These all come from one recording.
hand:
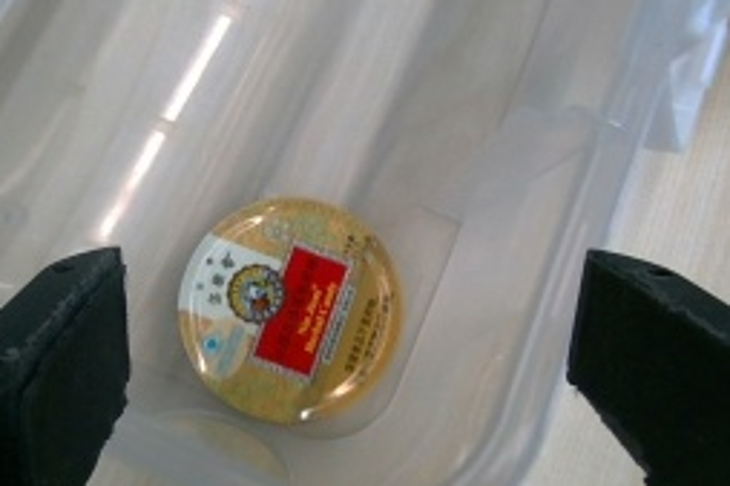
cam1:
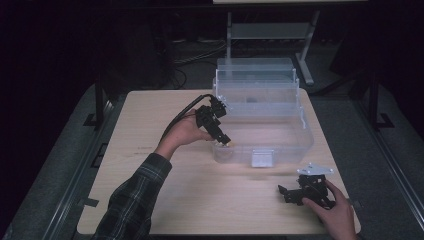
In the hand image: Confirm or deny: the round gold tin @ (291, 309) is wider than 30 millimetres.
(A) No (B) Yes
(B) Yes
